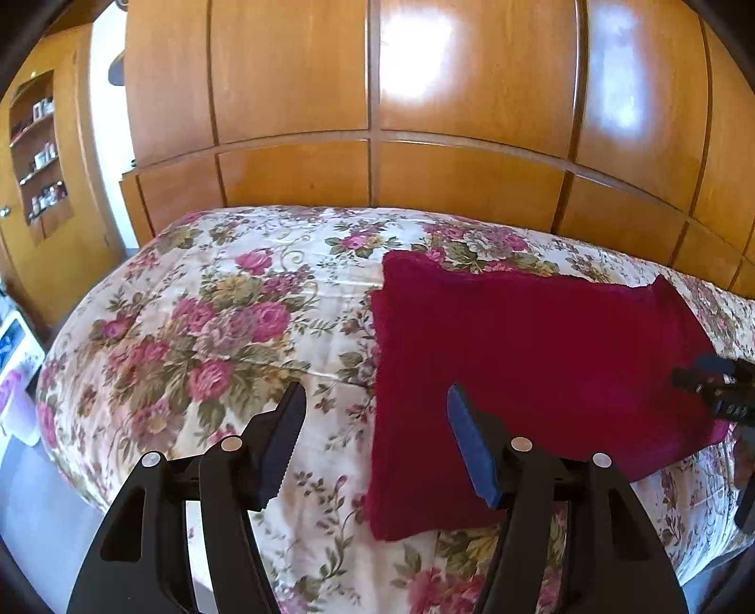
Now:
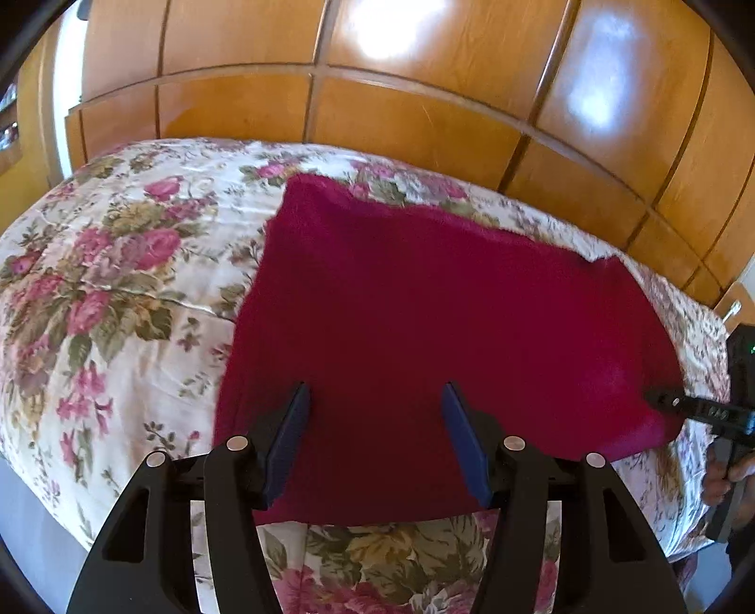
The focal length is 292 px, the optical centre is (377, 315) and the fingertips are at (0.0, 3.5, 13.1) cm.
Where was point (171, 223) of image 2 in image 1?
[274, 297]
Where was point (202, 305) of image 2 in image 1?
[328, 373]
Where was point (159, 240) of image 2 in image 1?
[268, 313]
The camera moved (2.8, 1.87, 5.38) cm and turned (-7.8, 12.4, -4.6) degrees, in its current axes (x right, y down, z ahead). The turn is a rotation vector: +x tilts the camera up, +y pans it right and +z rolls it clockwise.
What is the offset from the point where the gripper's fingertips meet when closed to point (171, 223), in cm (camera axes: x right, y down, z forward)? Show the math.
Match in image 1: (274, 297)
Lens distortion: too large to triangulate
Estimated depth ≈ 22.9 cm
Right of the camera ≈ -20.8 cm
Down from the camera ≈ -9.2 cm
Offset = (right, down, depth) − fingertips = (-20.8, -9.2, 22.9) − (0.0, 3.5, 13.1) = (-20.8, -12.7, 9.8) cm
Would closing now pinch that exact spot? no
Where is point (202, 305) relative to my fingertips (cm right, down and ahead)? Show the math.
Match in image 1: (328, 373)
Lens distortion: too large to triangulate
Estimated depth ≈ 17.9 cm
Right of the camera ≈ -12.4 cm
Down from the camera ≈ -0.7 cm
Offset = (right, down, depth) − fingertips = (-12.4, -0.7, 17.9) − (0.0, 3.5, 13.1) = (-12.4, -4.2, 4.8) cm
Would closing now pinch that exact spot? no
